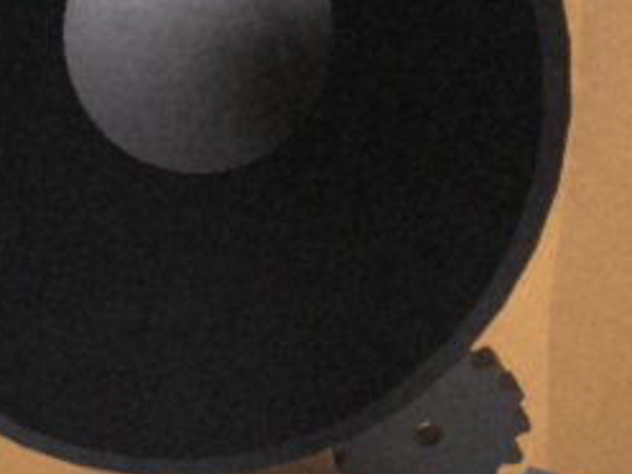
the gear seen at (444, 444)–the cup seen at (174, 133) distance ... 101 mm
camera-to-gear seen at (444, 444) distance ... 227 mm
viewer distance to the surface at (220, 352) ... 140 mm
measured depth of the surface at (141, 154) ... 203 mm
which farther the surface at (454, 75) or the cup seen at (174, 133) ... the cup seen at (174, 133)
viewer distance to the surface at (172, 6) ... 193 mm
